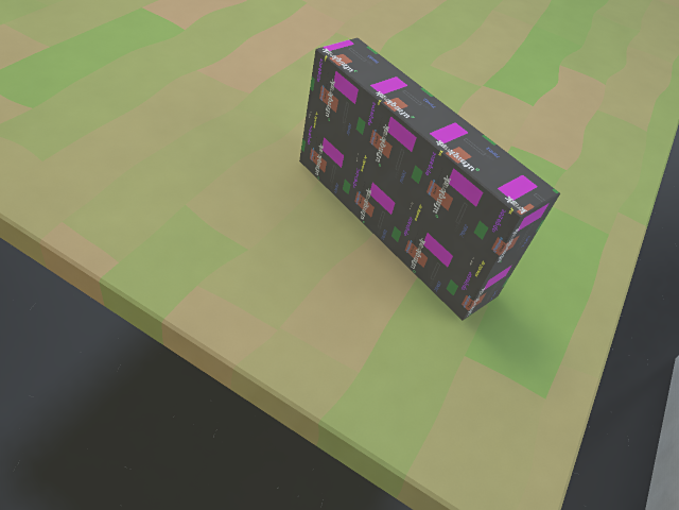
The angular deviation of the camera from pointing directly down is 42 degrees.
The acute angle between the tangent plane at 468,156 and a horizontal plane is 0 degrees.
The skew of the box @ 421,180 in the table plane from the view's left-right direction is 51 degrees.
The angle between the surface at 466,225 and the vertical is 0 degrees.
